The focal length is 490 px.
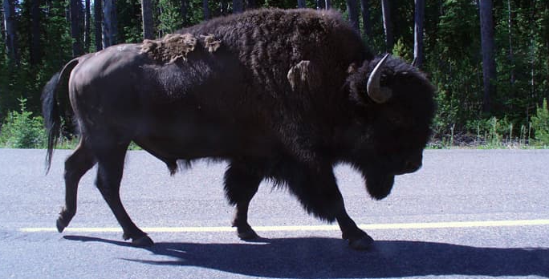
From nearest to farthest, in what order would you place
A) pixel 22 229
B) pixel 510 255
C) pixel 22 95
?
pixel 510 255 < pixel 22 229 < pixel 22 95

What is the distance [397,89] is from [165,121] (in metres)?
1.89

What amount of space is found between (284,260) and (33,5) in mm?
34552

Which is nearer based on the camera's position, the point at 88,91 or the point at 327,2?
the point at 88,91

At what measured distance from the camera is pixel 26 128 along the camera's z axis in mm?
11125

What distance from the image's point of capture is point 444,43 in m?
27.5

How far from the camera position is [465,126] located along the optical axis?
14596mm

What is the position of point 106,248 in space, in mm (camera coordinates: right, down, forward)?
(-1361, 887, 4004)

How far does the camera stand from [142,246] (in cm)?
408

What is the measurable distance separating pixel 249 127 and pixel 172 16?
22.1m

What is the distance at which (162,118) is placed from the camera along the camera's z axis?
13.4ft

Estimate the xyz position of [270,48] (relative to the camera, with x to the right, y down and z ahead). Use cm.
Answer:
(-3, -75, 406)

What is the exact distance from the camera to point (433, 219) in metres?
4.63

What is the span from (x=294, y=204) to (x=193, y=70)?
6.59 ft

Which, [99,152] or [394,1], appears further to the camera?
[394,1]

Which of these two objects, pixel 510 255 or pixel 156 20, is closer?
pixel 510 255

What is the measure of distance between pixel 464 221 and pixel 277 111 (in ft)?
6.76

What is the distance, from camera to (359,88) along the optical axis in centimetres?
381

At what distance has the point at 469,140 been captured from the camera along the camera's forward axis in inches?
506

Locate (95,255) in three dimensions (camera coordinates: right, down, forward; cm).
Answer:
(-140, 90, 385)

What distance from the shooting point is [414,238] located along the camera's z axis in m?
4.11

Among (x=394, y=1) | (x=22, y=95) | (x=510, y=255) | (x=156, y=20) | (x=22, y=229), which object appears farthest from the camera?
(x=156, y=20)

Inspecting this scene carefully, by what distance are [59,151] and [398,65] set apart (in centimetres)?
735
